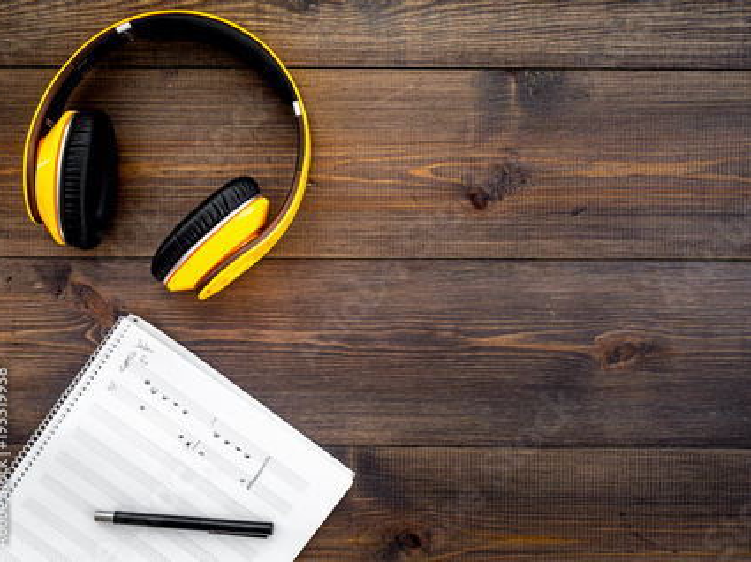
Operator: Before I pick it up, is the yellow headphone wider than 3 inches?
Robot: Yes
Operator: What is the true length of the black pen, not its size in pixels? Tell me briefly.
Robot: At full length, the black pen measures close to 5.1 inches.
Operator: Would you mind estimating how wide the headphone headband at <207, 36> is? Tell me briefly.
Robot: The width of the headphone headband at <207, 36> is 7.2 inches.
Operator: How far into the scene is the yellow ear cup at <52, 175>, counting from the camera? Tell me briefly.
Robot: The distance from the camera to the yellow ear cup at <52, 175> is 22.7 inches.
